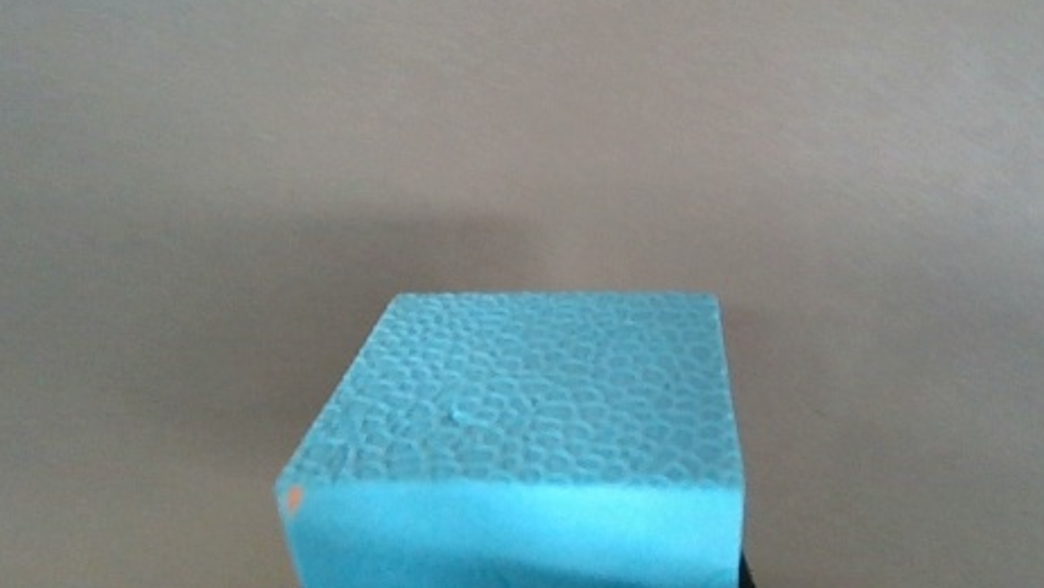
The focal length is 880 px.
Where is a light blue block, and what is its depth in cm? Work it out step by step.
Position in the image: (511, 498)
Edge pixels: (288, 538), (740, 538)
Span in pixels = 740 - 288 = 452 px
Physical span ≈ 5.7 cm
Distance = focal length × physical span / span in pixels = 880 × 5.7 / 452 = 11.1 cm
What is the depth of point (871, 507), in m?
0.255
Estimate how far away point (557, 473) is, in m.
0.109
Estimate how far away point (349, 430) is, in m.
0.119
